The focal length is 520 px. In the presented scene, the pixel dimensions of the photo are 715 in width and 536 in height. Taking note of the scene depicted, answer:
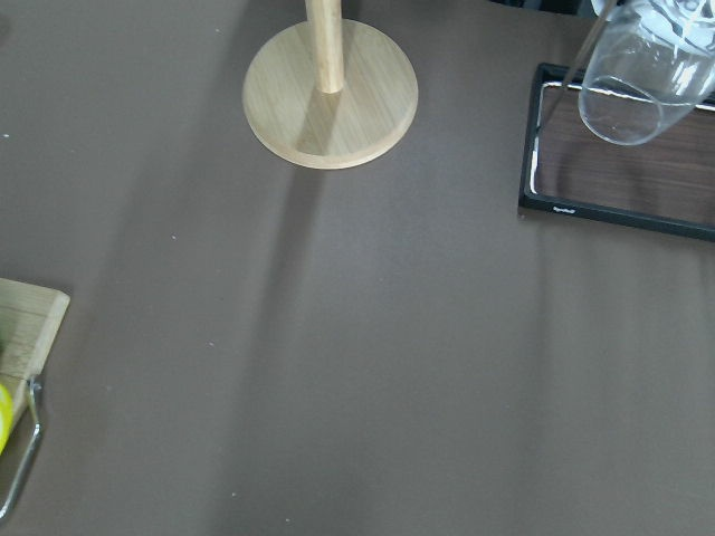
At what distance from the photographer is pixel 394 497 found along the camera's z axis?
13.16 inches

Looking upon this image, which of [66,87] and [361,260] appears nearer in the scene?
[361,260]

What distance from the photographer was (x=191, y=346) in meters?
0.369

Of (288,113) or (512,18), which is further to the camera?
(512,18)

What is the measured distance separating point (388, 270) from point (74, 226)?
247 mm

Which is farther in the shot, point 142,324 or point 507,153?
point 507,153

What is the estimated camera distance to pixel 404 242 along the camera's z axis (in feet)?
1.305

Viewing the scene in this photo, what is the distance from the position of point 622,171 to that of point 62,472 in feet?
1.528

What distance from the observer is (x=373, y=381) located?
36.1 cm

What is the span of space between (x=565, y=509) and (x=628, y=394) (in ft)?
0.295

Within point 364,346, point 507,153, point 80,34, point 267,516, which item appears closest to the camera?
point 267,516

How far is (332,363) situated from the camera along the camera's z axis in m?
0.365

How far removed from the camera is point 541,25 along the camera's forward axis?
0.475m

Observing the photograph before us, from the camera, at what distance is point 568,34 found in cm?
47.1

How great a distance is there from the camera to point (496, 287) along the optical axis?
38.5 cm

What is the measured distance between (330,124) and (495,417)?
259 mm

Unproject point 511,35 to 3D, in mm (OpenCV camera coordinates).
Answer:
(139, -211, 471)

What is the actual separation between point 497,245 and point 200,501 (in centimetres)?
27.6

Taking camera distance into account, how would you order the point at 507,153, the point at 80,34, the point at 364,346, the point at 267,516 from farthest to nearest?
the point at 80,34
the point at 507,153
the point at 364,346
the point at 267,516

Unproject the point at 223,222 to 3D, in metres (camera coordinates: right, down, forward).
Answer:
(-0.105, -0.034, 0.404)

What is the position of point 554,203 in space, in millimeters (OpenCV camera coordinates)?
(151, -48, 398)

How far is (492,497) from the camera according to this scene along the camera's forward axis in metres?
0.334

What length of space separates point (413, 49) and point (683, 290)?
0.978ft
